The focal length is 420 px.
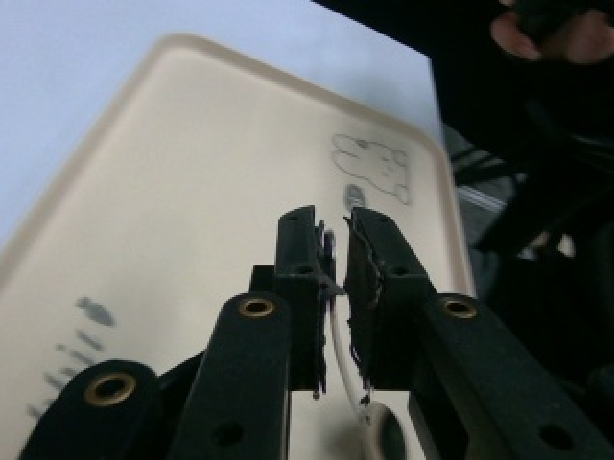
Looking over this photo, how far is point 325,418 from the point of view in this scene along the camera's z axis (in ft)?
0.68

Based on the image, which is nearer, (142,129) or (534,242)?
(142,129)

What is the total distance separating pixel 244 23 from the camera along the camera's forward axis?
1.366 ft

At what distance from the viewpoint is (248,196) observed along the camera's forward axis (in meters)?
0.28

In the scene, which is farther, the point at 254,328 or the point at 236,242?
the point at 236,242

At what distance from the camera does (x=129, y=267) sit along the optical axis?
0.21 meters

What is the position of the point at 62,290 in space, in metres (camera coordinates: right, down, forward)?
(-0.116, 0.029, 0.193)

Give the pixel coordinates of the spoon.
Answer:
[357, 397]

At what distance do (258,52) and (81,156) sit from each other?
219 millimetres

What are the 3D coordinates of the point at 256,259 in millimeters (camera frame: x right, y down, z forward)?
(-31, 18, 249)

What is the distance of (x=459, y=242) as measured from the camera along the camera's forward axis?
320 mm

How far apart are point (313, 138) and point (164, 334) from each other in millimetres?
203

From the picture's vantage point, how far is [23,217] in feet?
0.65

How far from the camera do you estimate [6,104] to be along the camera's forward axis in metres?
0.25

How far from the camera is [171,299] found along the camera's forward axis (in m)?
0.21

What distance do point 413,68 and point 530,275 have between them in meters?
0.28

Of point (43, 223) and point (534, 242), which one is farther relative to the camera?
point (534, 242)

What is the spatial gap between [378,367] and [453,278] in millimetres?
243
